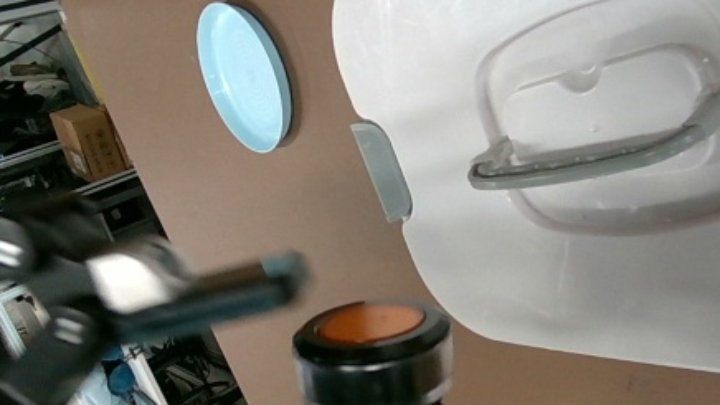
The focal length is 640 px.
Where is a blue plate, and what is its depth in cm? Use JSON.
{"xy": [243, 68], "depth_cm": 78.0}
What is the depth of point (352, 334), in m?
0.14
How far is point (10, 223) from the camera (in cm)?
18.5
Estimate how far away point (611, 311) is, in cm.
31.3
